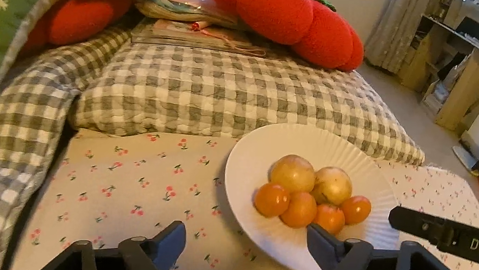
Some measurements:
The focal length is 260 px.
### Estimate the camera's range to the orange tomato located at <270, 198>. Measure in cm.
24.3 centimeters

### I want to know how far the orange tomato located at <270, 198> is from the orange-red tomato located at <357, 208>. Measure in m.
0.104 meters

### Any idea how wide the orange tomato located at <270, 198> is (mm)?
33 millimeters

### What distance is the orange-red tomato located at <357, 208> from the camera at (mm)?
266 millimeters

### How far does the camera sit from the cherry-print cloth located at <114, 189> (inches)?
10.5 inches

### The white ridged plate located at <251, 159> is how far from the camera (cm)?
29.4 centimeters

